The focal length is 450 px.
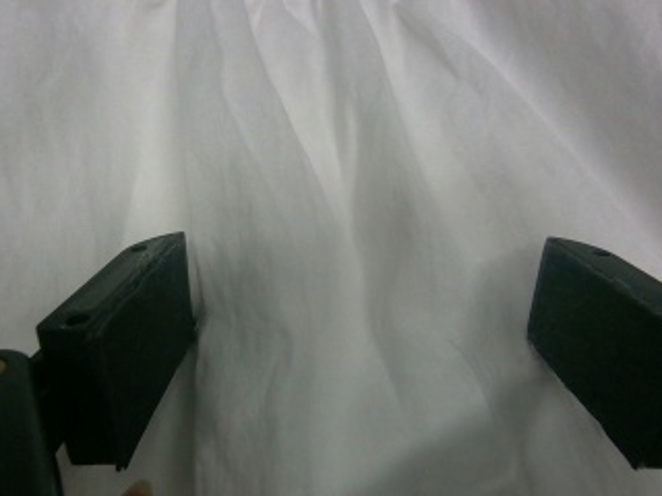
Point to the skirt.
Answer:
(338, 207)

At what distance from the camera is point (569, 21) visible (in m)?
0.160

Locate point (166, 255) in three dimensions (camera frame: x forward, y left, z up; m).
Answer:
(0.090, 0.033, -0.001)

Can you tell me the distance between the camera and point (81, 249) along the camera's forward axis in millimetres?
128

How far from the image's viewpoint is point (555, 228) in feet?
0.396

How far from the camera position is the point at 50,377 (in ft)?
0.210

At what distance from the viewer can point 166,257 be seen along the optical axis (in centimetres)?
9.1

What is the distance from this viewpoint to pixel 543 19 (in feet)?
0.525

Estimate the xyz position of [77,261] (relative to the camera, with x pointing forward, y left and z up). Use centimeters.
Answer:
(12.6, 7.2, -0.4)

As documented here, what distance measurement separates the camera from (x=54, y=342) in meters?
0.063

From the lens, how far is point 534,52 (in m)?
0.158
